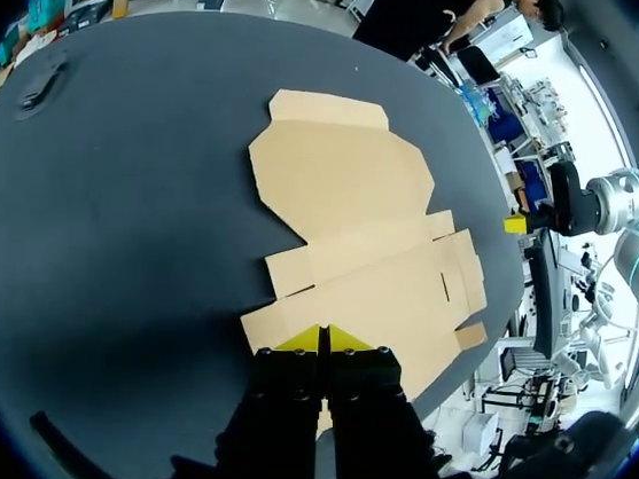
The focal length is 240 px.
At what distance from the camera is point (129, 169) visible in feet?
0.51

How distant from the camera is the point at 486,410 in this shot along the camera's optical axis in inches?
58.20

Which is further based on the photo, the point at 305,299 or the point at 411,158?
the point at 411,158

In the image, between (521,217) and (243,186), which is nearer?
(243,186)

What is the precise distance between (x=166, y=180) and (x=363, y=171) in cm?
21.1

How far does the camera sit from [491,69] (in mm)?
893

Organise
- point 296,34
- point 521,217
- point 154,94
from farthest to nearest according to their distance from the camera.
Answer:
point 296,34
point 521,217
point 154,94

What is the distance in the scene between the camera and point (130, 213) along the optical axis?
152 mm

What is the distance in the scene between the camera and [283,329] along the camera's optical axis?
7.40 inches

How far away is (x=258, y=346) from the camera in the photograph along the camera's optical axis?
6.25 inches

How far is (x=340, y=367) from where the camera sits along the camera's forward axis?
0.08m

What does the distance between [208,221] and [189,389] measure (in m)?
0.14

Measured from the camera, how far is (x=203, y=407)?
14.3cm

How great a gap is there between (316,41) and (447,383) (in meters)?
0.59

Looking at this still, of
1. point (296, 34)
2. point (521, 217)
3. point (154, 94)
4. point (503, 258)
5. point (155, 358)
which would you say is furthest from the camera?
point (503, 258)

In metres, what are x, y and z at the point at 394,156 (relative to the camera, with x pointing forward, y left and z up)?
(0.314, -0.104, 0.117)

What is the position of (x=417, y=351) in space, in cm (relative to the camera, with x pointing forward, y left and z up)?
(25.4, -11.7, -13.6)

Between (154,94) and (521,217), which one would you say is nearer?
(154,94)

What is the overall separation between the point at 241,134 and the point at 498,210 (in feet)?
1.98

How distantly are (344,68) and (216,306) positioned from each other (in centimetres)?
38.9

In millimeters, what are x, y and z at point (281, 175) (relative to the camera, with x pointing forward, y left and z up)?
(219, 36, 60)

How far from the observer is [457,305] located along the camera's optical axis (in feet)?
1.01
